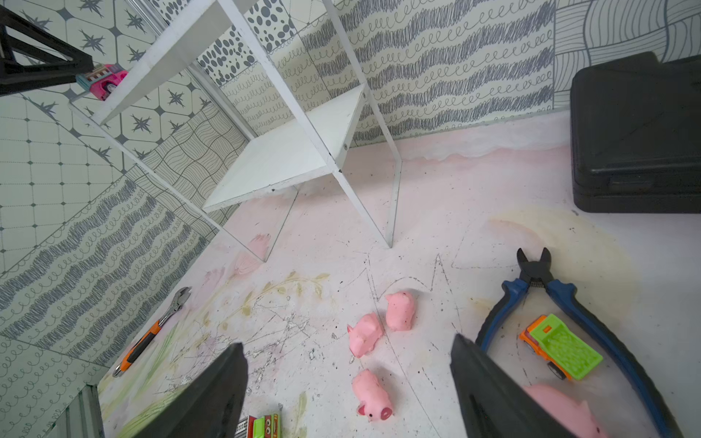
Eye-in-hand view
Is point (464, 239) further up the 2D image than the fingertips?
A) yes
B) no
A

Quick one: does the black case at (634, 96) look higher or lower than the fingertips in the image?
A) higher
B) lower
A

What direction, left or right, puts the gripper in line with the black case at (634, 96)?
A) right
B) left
A

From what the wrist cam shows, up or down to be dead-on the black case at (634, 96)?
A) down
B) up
B

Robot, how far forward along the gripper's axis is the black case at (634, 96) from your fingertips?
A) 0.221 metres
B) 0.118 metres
A

